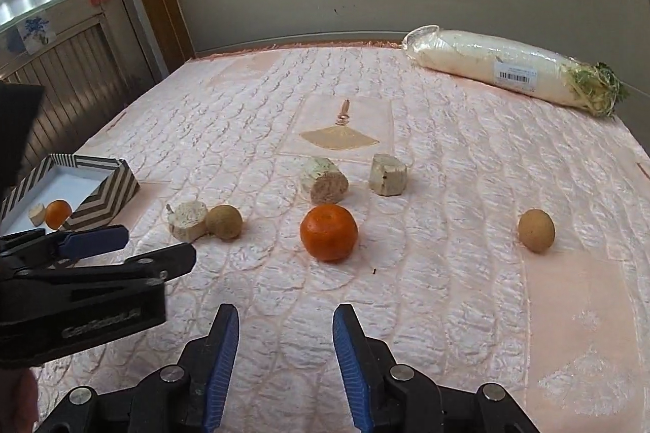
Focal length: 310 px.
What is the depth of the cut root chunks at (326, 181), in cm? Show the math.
Physical size ≈ 3.3 cm
Edge pixels: (300, 181), (347, 181)
Size in pixels = 347 − 300 = 47 px
Distance = focal length × physical size ÷ size in pixels = 310 × 3.3 ÷ 47 = 21.8 cm
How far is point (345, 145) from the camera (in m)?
0.27
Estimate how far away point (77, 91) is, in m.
0.52
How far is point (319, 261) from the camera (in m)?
0.19
